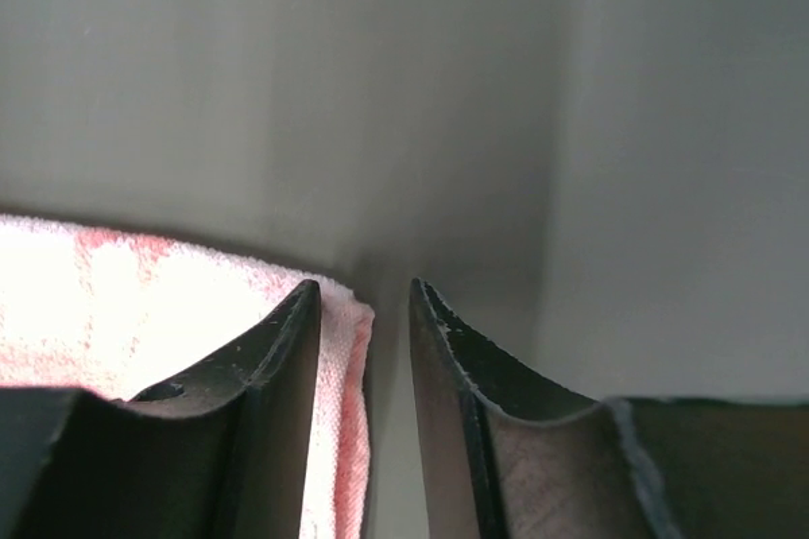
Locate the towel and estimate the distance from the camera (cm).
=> x=82, y=298, 18.2 cm
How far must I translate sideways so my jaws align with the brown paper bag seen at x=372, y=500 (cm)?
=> No brown paper bag visible
